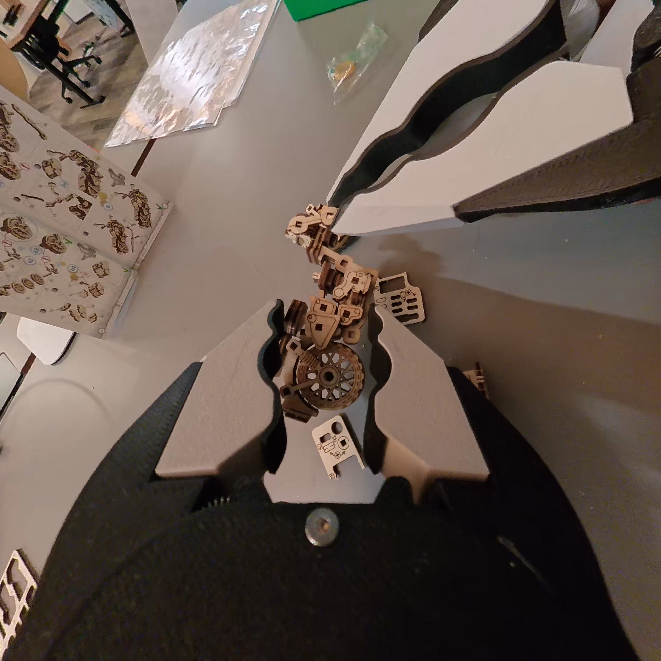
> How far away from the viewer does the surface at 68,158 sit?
Approx. 27cm
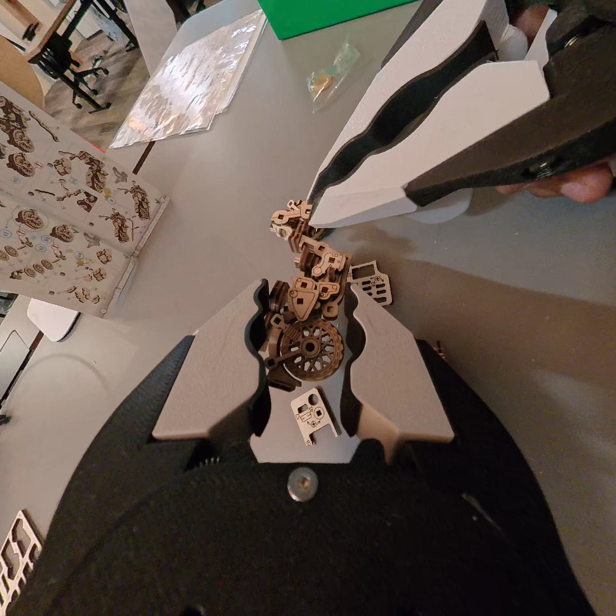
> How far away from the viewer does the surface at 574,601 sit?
Approx. 4cm
